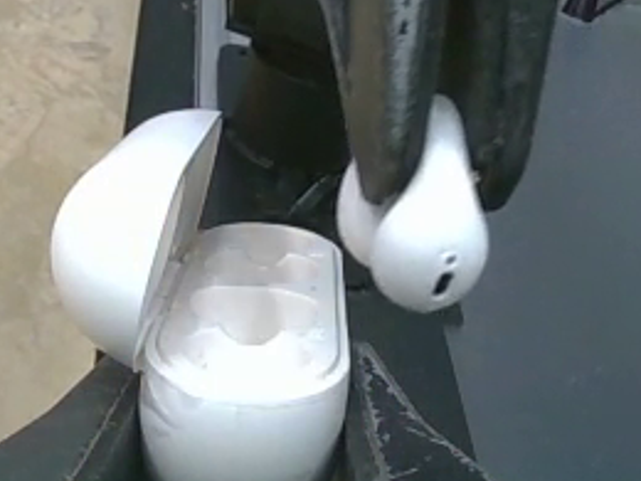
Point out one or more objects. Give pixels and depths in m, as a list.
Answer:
- white oval charging case (242, 405): 0.102 m

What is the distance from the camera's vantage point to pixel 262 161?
0.48m

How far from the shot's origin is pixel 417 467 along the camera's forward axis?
0.10 meters

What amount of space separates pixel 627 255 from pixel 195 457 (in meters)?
0.45

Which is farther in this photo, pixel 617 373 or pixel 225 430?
pixel 617 373

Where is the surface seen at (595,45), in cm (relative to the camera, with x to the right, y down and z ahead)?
(20.5, -14.6, 71.5)

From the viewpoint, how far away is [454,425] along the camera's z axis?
0.39 m

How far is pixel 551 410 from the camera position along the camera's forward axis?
417 millimetres

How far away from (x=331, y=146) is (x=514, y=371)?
13.9cm

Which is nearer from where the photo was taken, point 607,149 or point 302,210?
point 302,210

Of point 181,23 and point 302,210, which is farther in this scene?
point 181,23

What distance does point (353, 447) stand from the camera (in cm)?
10.5

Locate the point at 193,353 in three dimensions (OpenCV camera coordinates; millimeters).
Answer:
(-14, 13, 108)

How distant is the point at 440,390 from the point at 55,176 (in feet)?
0.68

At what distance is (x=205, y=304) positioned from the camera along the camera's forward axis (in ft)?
0.39

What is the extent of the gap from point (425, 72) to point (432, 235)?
17 mm

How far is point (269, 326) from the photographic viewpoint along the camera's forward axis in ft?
0.38

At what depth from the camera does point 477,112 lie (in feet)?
0.33
